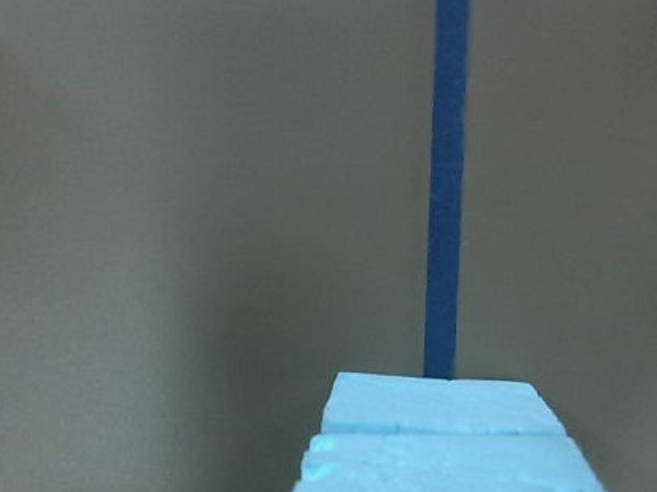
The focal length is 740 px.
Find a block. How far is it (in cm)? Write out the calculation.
Position in the image: (367, 403)
Opposite edges: (329, 402), (546, 405)
Size in pixels = √((546 - 329)² + (405 - 402)²) = 217 px
Physical size ≈ 6.2 cm
Distance from the camera = focal length · physical size / size in pixels = 740 · 6.2 / 217 = 21.1 cm
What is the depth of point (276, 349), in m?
0.231
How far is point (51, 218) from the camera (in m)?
0.225
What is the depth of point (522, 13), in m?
0.213
